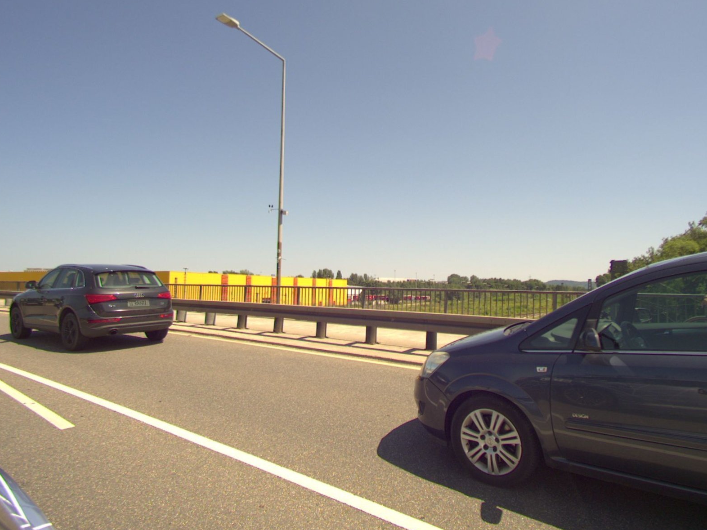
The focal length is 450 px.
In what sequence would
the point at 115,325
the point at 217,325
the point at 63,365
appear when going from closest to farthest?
the point at 63,365
the point at 115,325
the point at 217,325

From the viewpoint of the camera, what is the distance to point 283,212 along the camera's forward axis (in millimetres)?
14722

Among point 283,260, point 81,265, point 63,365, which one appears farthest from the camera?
point 283,260

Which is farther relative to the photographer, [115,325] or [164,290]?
[164,290]

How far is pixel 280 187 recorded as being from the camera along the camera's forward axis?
48.5 ft

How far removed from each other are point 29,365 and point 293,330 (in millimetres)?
5302

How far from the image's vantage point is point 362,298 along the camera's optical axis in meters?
12.1

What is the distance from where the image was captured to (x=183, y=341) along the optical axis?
381 inches

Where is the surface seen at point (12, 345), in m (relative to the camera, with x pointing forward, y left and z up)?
(9.46, 7.08, -1.63)

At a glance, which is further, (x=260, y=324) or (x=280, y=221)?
(x=280, y=221)

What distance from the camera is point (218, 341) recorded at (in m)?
9.78

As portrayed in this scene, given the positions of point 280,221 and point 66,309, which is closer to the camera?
point 66,309

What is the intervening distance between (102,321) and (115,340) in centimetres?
40

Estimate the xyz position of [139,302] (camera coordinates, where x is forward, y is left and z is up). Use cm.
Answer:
(825, 390, -66)

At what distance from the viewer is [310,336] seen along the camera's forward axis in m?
9.65

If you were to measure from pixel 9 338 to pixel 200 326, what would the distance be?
4173 mm

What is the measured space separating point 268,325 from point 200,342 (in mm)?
2804

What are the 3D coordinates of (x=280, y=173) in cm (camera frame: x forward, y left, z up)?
(1480, 239, 292)

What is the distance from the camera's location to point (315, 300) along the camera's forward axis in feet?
43.7

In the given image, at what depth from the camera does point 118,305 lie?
26.2 feet

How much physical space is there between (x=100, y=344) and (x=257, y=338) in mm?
2965

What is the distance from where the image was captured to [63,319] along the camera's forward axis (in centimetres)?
858

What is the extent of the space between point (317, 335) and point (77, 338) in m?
4.69
